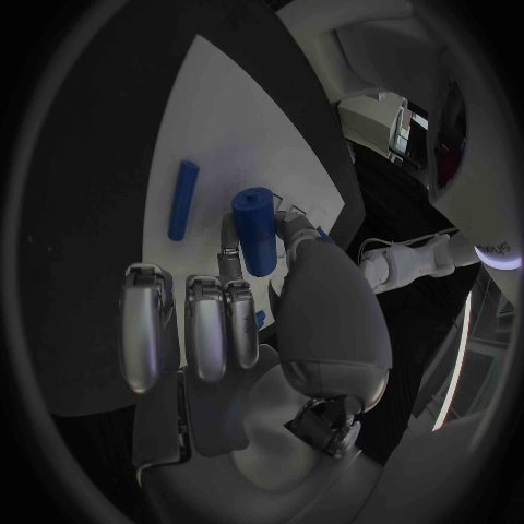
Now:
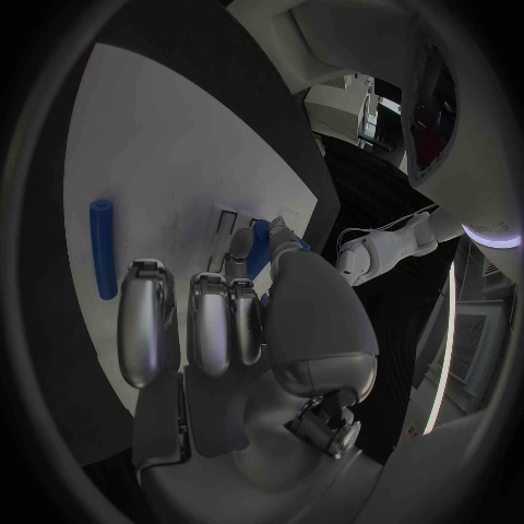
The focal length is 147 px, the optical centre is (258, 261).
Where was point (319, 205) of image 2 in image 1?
[346, 209]
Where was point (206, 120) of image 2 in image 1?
[268, 120]
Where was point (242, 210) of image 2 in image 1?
[284, 196]
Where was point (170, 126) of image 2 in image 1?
[244, 118]
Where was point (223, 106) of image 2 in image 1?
[281, 111]
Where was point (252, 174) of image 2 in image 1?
[295, 168]
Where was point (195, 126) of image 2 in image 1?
[261, 122]
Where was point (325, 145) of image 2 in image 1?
[356, 152]
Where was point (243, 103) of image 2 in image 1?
[295, 111]
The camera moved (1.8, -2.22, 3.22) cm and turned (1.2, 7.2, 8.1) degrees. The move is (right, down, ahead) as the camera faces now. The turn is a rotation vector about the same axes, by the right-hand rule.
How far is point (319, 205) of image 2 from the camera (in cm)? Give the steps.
Match in image 1: (346, 209)
Lens distortion: too large to triangulate
Depth by eye ~ 36.3 cm
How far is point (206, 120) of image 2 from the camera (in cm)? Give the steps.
Match in image 1: (268, 120)
Lens distortion: too large to triangulate
Depth by eye ~ 8.6 cm
